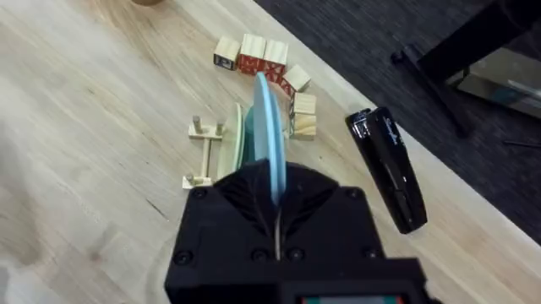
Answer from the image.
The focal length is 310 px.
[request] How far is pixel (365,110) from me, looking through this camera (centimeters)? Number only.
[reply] 45.4
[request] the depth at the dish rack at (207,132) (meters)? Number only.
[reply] 0.402
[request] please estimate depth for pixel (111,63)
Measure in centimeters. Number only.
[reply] 41.5
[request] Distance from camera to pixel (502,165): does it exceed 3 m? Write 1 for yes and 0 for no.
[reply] 0
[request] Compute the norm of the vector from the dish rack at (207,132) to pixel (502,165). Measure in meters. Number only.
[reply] 1.655
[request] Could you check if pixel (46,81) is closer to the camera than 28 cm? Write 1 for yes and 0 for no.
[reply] 0
